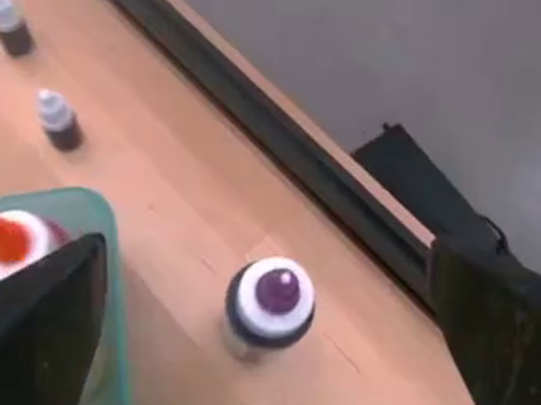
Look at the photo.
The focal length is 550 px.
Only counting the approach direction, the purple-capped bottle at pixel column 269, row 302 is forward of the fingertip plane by 65 mm.
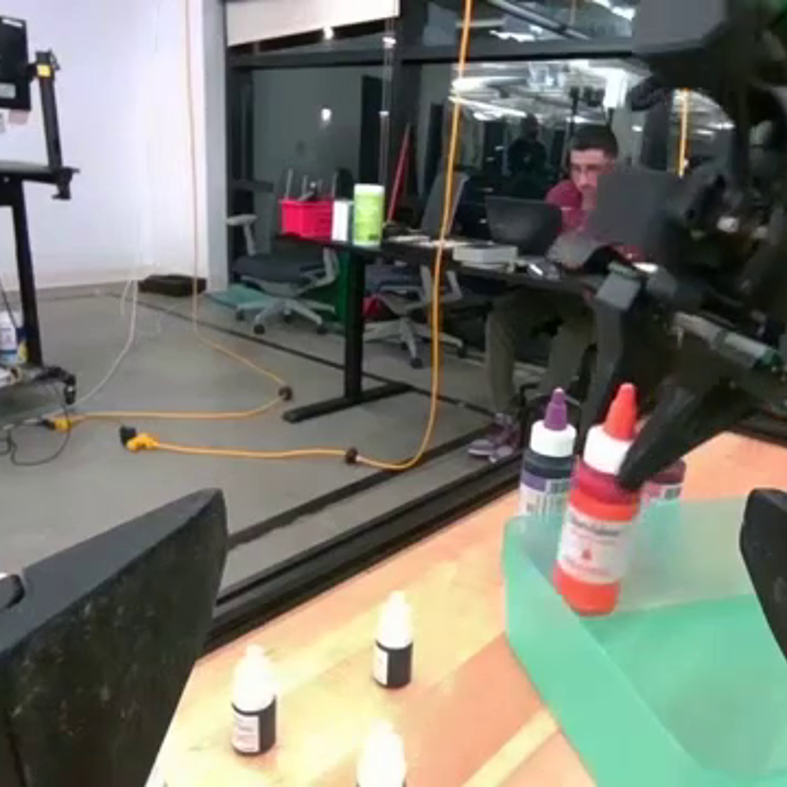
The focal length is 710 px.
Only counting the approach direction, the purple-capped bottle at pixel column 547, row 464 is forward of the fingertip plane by 309 mm.
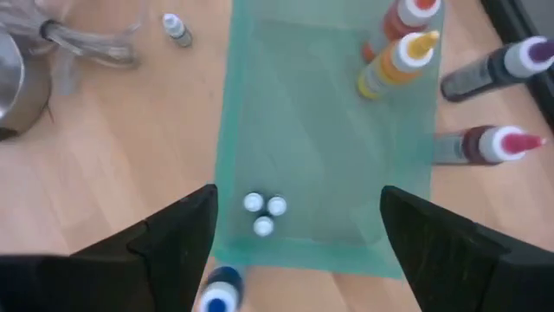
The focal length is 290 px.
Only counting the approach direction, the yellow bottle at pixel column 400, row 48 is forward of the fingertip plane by 144 mm.
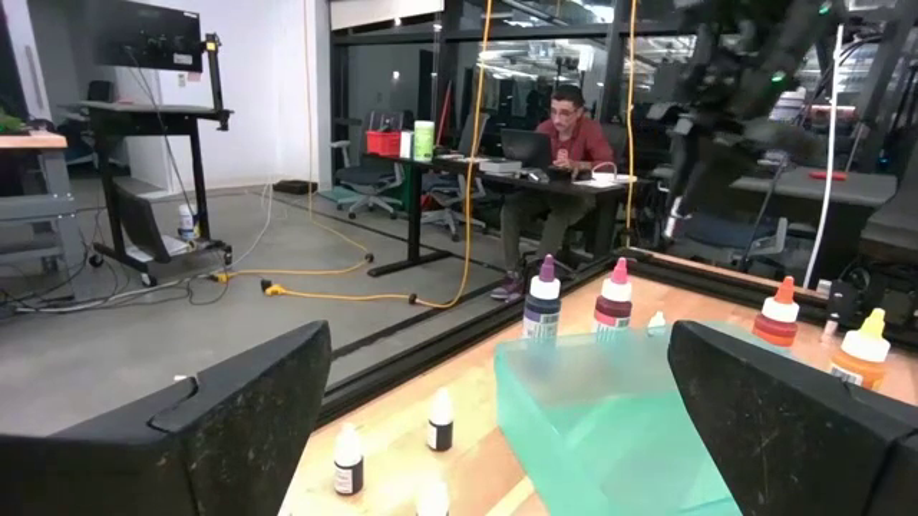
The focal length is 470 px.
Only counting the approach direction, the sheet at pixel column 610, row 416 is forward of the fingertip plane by 230 mm.
